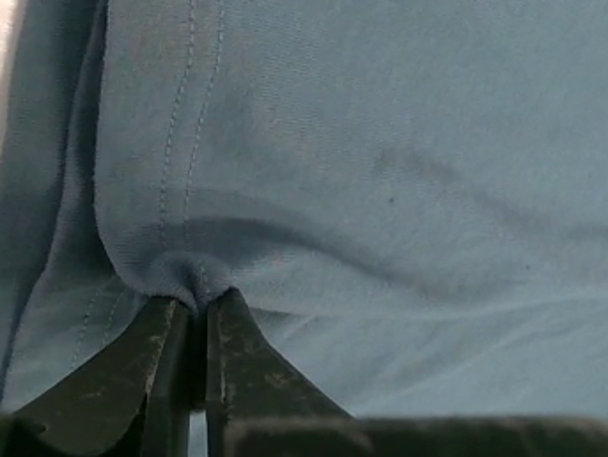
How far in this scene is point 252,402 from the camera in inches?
3.22

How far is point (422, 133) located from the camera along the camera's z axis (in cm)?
17.8

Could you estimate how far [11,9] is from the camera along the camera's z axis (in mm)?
114

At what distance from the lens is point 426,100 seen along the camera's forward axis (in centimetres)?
17.4

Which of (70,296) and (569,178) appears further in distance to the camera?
(569,178)

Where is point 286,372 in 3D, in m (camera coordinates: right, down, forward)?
(-0.002, 0.019, 0.092)

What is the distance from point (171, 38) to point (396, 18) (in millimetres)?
54

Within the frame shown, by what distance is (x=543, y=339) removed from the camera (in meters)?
0.278

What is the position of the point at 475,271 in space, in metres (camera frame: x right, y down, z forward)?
(0.051, 0.013, 0.215)

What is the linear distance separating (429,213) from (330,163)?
1.56 inches

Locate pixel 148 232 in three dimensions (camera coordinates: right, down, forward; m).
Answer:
(-0.033, 0.001, 0.144)

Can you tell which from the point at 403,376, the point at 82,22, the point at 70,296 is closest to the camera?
the point at 82,22

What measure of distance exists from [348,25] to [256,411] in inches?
3.86

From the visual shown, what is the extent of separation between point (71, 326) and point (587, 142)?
160 mm

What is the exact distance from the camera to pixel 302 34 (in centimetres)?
14.6

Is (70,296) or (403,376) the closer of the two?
(70,296)

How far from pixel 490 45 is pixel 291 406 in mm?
125

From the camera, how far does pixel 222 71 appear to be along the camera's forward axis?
0.139 m

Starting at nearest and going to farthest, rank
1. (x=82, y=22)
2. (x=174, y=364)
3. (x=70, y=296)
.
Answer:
(x=174, y=364), (x=82, y=22), (x=70, y=296)

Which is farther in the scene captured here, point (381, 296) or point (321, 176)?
point (381, 296)

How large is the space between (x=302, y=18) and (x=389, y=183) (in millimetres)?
52

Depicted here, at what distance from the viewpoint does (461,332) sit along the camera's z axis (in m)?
0.236

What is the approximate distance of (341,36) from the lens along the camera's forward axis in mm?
151
